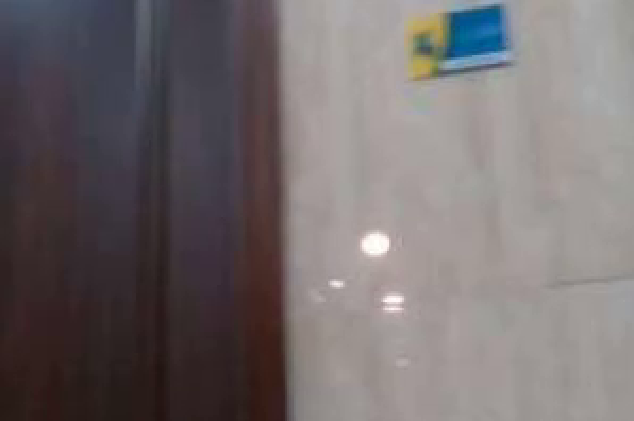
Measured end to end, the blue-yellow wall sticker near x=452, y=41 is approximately 4.5 in.
